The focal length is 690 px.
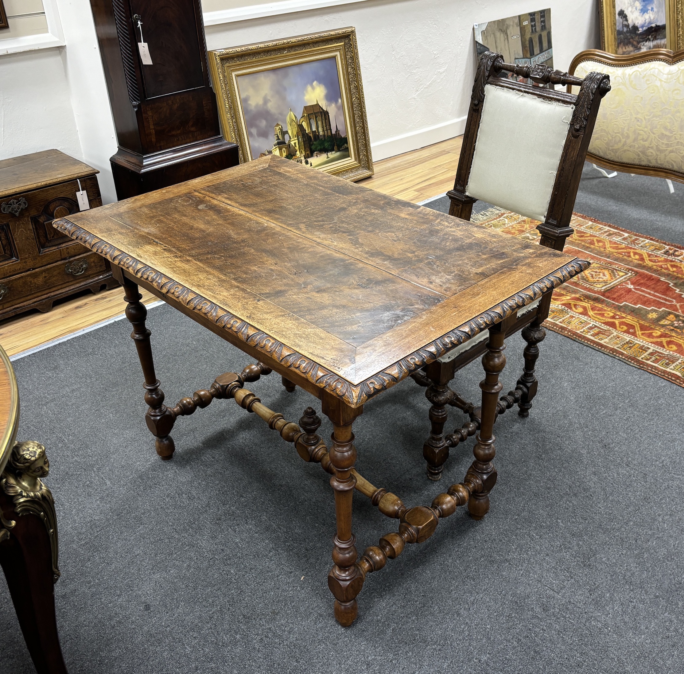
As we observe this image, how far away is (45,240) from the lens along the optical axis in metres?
3.23

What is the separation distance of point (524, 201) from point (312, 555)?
133 centimetres

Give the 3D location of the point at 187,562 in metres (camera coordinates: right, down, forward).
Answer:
(-0.46, 0.67, 2.05)

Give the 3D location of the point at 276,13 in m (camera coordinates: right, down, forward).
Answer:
(-0.38, -1.88, 4.02)

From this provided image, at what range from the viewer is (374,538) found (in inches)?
82.8

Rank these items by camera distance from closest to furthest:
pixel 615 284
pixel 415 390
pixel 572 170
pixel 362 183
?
1. pixel 572 170
2. pixel 415 390
3. pixel 615 284
4. pixel 362 183

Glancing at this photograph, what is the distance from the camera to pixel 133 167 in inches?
131

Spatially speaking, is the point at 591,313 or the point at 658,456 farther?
the point at 591,313

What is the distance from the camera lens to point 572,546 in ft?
6.73

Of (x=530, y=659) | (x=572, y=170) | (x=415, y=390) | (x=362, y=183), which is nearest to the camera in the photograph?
(x=530, y=659)

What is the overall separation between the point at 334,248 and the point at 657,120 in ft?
8.77

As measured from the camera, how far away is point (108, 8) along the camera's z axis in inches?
120

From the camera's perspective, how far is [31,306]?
3285 mm

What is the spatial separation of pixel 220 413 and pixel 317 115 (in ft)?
7.93

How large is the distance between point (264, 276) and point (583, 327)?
6.12 ft

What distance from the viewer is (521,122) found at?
7.43 feet

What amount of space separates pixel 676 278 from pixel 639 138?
90cm

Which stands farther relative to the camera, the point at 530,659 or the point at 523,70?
the point at 523,70

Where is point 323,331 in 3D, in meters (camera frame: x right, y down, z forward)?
(-0.04, -0.01, 1.52)

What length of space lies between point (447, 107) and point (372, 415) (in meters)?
3.35

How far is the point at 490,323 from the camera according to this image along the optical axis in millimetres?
1558

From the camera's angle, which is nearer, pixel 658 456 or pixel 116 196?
pixel 658 456

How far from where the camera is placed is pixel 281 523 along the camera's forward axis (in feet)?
7.13
